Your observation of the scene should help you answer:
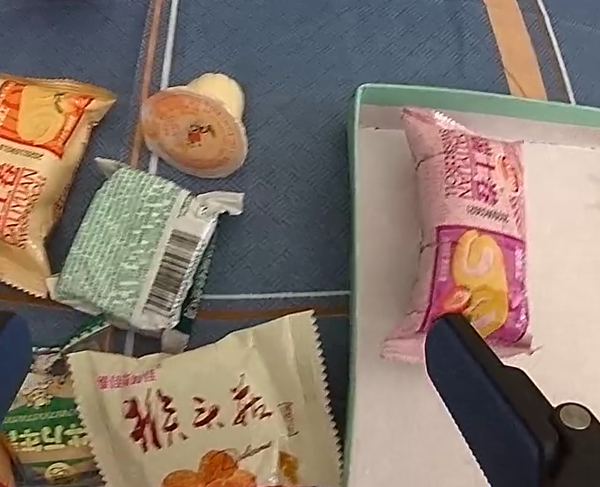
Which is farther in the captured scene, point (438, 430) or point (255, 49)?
point (255, 49)

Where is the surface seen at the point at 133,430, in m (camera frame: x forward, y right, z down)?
(0.144, -0.053, 0.064)

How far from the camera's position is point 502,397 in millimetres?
82

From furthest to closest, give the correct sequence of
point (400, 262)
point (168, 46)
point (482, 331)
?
point (168, 46)
point (400, 262)
point (482, 331)

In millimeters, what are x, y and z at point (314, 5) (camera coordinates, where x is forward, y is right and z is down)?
(242, 11, -132)

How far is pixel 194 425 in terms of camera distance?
147mm

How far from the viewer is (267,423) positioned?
15.3cm

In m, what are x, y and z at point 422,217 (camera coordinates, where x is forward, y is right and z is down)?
(0.178, 0.047, -0.009)

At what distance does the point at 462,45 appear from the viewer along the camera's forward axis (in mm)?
241

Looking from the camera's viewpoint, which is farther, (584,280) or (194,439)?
(584,280)

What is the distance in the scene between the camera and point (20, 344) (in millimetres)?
92

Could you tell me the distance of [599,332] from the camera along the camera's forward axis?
0.641 ft

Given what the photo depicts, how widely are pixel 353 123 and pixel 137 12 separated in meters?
0.146

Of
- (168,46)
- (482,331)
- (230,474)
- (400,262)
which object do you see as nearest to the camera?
(230,474)

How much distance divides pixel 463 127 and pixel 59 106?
7.22 inches

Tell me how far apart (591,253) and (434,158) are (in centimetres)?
10.6

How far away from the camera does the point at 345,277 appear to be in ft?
0.655

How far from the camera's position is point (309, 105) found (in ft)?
0.728

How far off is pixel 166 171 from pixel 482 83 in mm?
173

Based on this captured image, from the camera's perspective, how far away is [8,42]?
225 millimetres

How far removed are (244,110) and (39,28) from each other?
0.463 feet

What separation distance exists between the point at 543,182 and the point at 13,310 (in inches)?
10.21

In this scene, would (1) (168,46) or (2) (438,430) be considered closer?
(2) (438,430)
